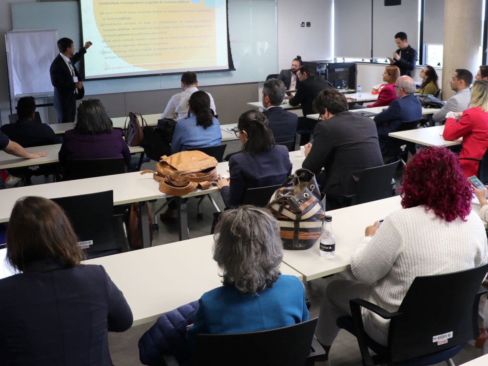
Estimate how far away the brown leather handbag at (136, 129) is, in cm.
526.6
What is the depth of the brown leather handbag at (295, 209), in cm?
256.4
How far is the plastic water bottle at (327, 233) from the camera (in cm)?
250.6
